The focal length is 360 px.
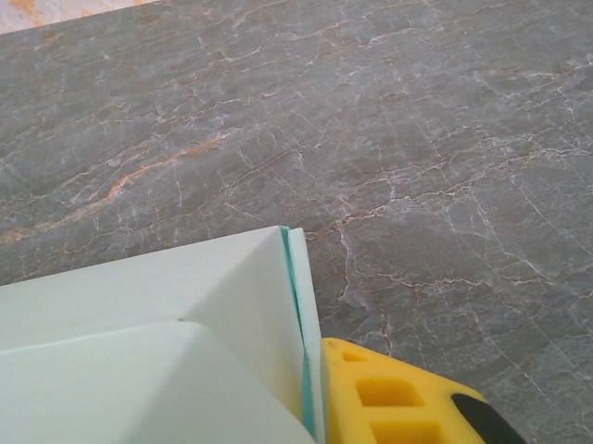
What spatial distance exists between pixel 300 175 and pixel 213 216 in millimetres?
57

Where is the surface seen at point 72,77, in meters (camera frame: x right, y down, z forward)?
(-0.221, -0.138, 0.348)

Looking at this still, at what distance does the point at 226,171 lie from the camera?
0.762 ft

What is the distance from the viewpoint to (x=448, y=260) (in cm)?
17.0

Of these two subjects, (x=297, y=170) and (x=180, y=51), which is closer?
(x=297, y=170)

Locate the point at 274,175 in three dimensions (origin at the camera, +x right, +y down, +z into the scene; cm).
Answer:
(-1.6, -2.7, 22.2)

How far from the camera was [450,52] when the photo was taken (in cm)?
25.2

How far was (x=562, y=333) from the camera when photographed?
14.3cm

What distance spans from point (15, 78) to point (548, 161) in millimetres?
478

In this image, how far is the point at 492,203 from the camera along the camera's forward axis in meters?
0.181

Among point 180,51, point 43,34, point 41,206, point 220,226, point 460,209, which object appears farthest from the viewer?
point 43,34

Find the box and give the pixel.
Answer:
(140,343)

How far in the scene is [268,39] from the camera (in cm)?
31.2

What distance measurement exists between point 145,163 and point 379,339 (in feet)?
0.641

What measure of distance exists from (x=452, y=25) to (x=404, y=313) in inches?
8.94

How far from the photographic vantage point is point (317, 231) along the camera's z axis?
0.193 m

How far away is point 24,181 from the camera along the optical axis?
0.889 feet

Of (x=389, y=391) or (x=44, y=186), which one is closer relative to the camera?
(x=389, y=391)
